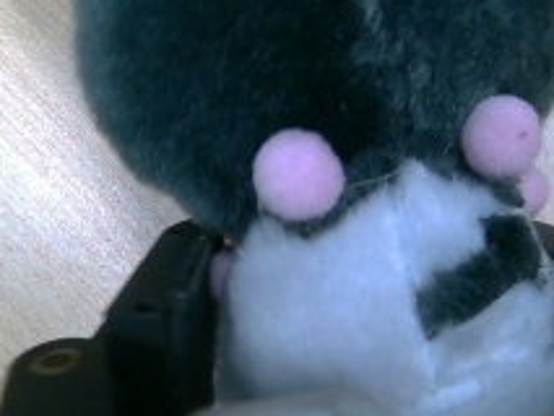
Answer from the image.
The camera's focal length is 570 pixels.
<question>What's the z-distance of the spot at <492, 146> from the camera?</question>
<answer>0.070m</answer>
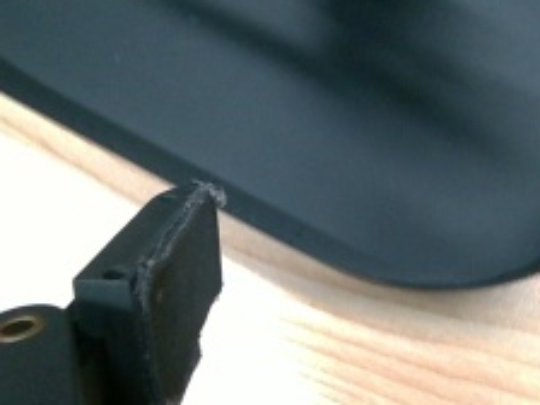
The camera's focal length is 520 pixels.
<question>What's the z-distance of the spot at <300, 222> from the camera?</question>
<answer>0.183m</answer>
